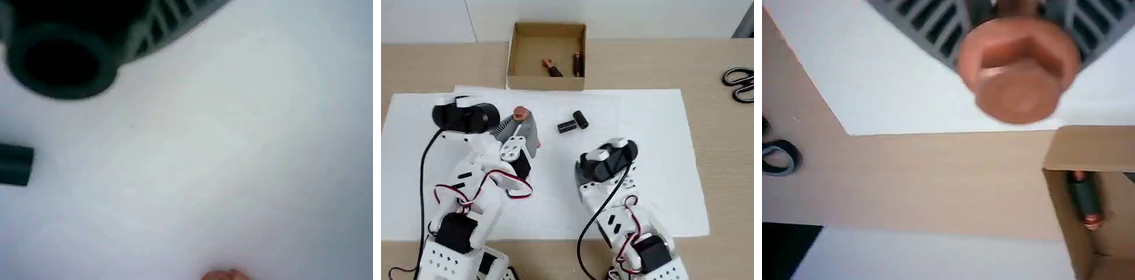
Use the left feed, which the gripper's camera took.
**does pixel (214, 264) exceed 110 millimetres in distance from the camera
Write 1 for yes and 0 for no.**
1

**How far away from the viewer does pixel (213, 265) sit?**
Roughly 196 millimetres

